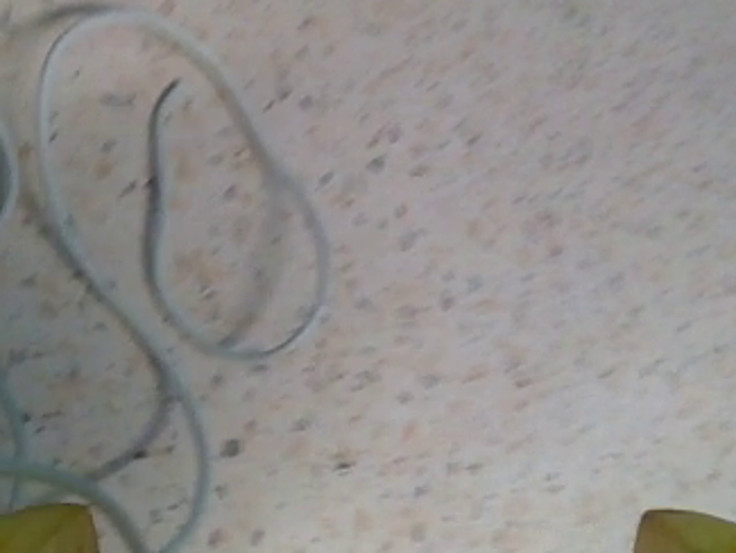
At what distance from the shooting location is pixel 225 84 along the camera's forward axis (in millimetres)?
175

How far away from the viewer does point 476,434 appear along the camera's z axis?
19.5 cm

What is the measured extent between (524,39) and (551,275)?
0.214 ft

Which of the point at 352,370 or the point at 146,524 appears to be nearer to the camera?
the point at 146,524

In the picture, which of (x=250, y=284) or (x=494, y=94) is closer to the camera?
(x=250, y=284)

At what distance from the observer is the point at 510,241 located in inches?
8.45

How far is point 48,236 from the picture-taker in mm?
147

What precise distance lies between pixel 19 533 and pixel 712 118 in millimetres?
260

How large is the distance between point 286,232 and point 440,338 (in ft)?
0.142

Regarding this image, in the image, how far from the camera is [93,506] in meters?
0.143

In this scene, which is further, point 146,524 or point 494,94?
point 494,94

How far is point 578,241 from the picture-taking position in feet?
0.757

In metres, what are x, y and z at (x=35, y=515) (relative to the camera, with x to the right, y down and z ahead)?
(-0.033, 0.023, 0.086)

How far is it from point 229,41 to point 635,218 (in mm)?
128

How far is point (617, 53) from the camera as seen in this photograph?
261mm

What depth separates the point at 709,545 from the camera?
81 millimetres

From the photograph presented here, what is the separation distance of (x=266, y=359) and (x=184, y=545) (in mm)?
36

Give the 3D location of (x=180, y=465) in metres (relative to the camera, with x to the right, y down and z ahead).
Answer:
(-0.032, 0.032, 0.153)

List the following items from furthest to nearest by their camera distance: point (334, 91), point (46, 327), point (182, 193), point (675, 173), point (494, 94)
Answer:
point (675, 173) → point (494, 94) → point (334, 91) → point (182, 193) → point (46, 327)

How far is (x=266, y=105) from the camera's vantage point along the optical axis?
0.590 ft

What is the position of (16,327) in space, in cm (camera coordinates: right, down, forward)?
(-5.7, 0.8, 14.1)

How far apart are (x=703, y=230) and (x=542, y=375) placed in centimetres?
9.0

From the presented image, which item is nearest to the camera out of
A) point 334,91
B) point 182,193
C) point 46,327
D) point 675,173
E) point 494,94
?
point 46,327
